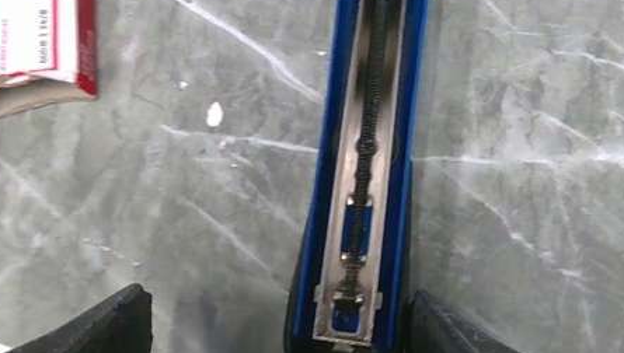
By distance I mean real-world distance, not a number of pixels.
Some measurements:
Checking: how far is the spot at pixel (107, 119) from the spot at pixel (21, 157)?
They're about 3.0 cm apart.
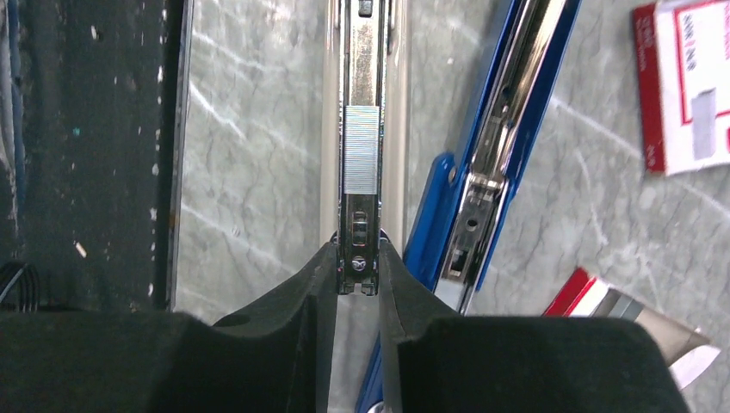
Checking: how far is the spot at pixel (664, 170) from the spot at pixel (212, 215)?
They're about 19.4 cm apart.
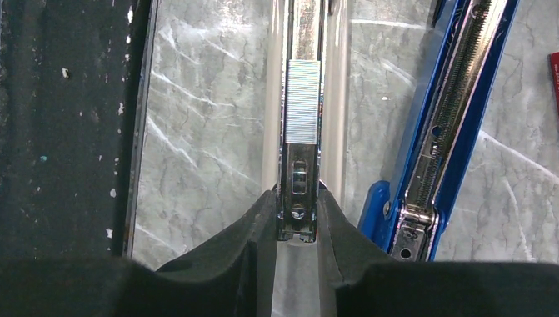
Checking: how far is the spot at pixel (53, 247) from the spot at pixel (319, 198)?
They're about 14.3 cm apart.
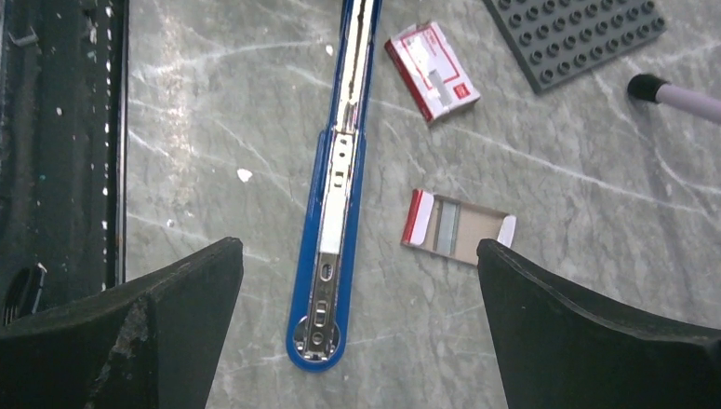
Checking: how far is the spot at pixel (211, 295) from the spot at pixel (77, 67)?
They're about 22.7 cm apart.
